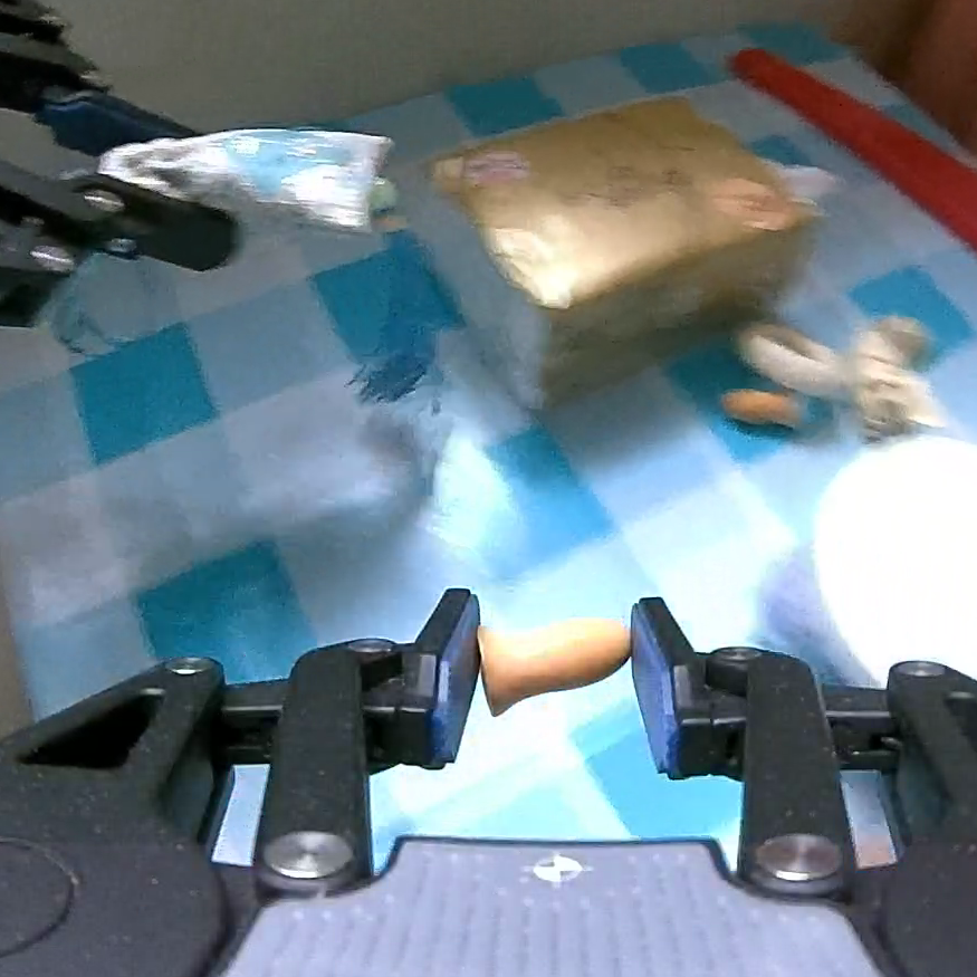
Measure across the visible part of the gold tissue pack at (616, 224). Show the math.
Physical size ≈ 10.4 cm
Opposite edges: (571, 120), (673, 353)
Apparent size = sqrt((673 - 571)^2 + (353 - 120)^2) = 254 px
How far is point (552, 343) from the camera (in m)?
0.28
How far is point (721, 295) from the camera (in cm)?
32.1
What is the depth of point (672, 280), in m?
0.29
